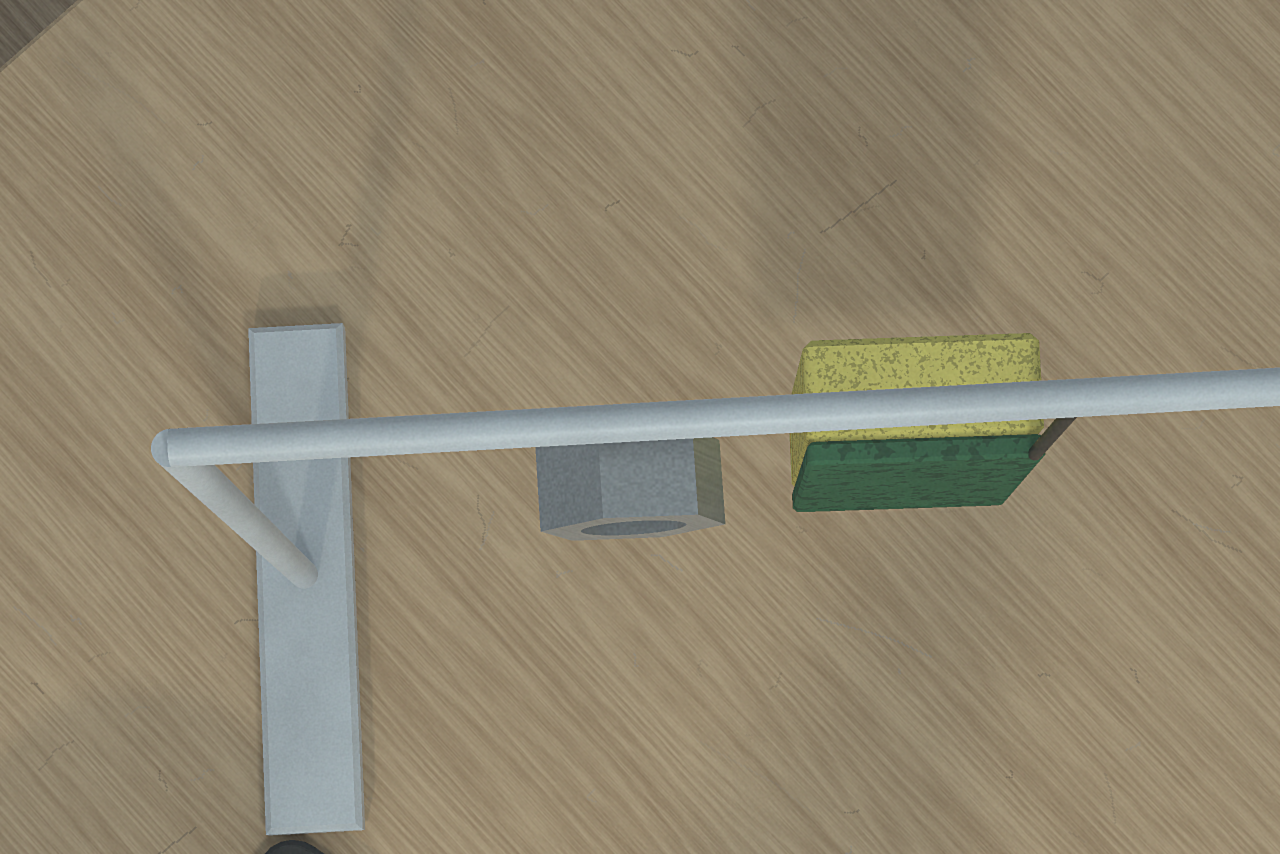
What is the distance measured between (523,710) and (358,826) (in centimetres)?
6.3

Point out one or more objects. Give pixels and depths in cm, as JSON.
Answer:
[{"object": "nut", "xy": [630, 488], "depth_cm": 65.5}]

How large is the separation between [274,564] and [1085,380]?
0.285 m

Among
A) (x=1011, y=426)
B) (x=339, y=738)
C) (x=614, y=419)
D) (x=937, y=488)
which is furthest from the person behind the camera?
(x=339, y=738)

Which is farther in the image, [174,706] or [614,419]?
[174,706]

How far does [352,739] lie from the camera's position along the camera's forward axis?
2.928ft

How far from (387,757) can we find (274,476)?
9.5 cm

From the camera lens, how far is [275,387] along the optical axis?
91.0cm

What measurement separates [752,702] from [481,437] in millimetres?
286

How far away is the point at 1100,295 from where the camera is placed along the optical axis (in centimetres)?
92.7

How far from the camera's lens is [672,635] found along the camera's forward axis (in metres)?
0.910

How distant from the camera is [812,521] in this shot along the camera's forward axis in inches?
36.04

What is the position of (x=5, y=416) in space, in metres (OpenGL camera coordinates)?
(-0.203, 0.003, -0.921)

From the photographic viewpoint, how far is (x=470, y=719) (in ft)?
2.970

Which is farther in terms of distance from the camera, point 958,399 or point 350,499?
point 350,499

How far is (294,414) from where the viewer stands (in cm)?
90.9

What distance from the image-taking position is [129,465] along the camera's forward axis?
3.013 ft

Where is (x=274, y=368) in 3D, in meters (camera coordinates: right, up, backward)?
(-0.116, 0.019, -0.911)
